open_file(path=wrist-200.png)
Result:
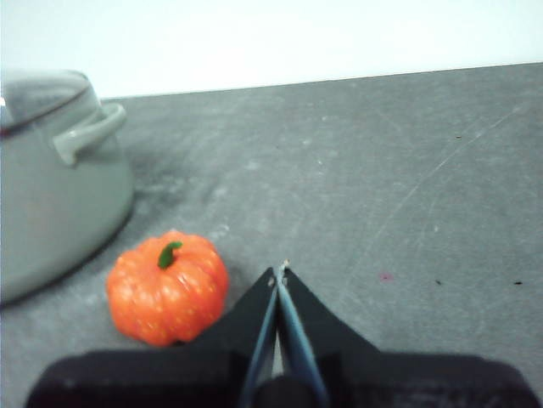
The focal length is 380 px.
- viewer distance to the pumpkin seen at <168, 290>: 24.5 centimetres.
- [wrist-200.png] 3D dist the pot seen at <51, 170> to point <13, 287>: 9.7 centimetres.
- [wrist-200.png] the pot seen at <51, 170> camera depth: 29.6 centimetres.
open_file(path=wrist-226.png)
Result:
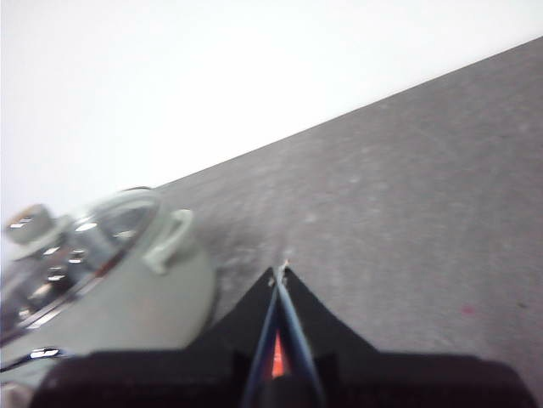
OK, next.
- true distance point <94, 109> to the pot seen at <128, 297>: 67.8 centimetres.
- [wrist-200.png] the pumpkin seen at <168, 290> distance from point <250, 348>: 18.0 centimetres.
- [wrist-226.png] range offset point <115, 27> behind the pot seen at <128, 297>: 42.7 centimetres.
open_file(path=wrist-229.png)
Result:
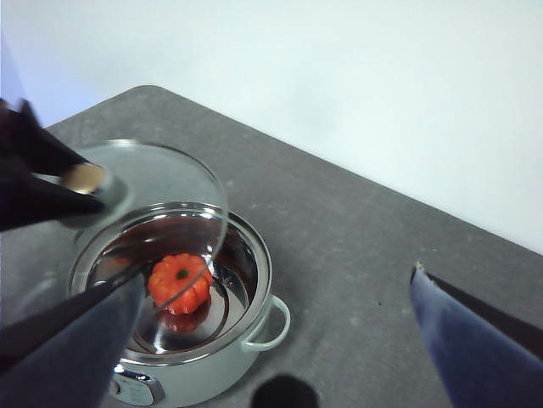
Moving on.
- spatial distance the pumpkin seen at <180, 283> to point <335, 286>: 26.7 centimetres.
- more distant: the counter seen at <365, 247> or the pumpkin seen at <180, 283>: The counter.
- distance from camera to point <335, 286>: 63.7 centimetres.
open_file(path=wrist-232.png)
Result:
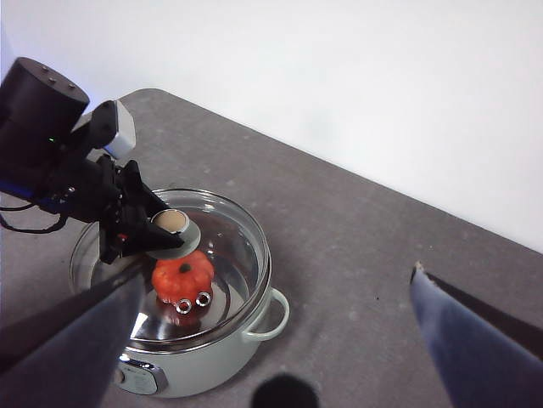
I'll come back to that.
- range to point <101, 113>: 36.3 centimetres.
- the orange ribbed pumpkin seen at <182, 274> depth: 50.9 centimetres.
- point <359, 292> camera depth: 64.1 centimetres.
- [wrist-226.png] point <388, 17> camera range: 66.9 centimetres.
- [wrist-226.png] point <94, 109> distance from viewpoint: 87.5 centimetres.
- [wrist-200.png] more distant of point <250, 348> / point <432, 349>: Point <432, 349>.
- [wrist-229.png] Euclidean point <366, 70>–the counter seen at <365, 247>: 33.1 centimetres.
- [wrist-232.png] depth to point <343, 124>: 83.0 centimetres.
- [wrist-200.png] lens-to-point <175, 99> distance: 77.1 centimetres.
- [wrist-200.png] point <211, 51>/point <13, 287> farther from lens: Point <211, 51>.
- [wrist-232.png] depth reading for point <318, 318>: 59.9 centimetres.
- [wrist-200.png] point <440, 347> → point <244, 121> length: 46.5 centimetres.
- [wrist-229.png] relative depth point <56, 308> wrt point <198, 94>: -89.5 centimetres.
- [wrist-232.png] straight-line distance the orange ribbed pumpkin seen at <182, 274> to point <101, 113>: 23.4 centimetres.
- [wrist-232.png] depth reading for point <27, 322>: 8.8 centimetres.
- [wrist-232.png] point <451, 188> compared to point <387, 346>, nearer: Point <387, 346>.
